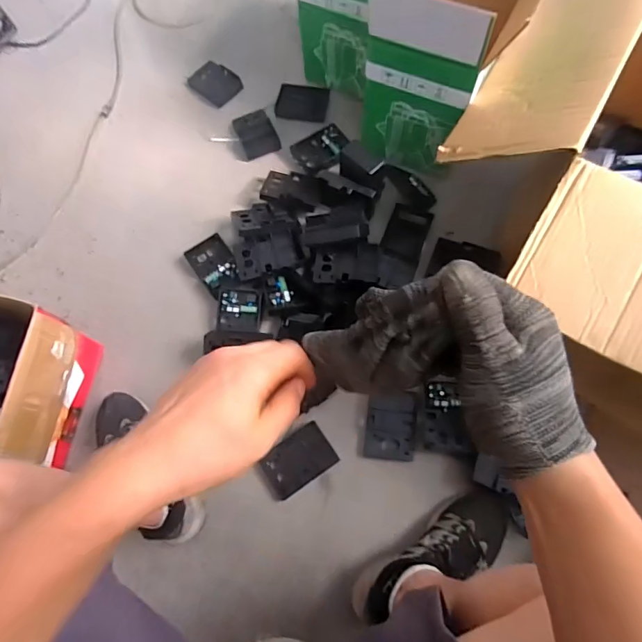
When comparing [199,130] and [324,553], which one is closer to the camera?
[324,553]

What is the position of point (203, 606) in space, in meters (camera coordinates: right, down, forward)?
(-0.193, 0.467, 0.694)

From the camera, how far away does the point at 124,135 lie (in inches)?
39.38

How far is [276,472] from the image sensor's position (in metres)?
0.748

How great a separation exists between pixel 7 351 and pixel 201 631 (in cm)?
55.3

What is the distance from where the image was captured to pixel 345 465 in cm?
75.6

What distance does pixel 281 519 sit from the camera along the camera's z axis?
2.415 ft

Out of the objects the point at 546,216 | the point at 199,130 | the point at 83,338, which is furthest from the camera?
the point at 199,130

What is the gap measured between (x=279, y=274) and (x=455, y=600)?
0.595 metres

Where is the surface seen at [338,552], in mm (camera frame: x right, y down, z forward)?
(30, 393, 721)

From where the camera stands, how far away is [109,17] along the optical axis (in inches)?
44.25

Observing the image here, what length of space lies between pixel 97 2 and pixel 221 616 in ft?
4.914

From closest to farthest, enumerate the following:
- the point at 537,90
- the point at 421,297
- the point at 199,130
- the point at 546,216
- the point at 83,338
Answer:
the point at 421,297 → the point at 546,216 → the point at 537,90 → the point at 83,338 → the point at 199,130

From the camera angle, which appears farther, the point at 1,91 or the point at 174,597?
the point at 1,91

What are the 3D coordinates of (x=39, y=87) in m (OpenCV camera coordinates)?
(-0.706, -0.586, 1.062)

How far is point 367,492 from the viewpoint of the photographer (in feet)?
2.456

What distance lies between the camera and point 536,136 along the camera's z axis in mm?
611

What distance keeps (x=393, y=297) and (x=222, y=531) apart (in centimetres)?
62.5

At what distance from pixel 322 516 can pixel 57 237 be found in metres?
0.807

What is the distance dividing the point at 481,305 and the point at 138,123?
1054 millimetres

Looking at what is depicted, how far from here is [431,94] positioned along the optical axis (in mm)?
765

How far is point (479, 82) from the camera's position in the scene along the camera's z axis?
2.480ft

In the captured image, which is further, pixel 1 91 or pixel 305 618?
pixel 1 91
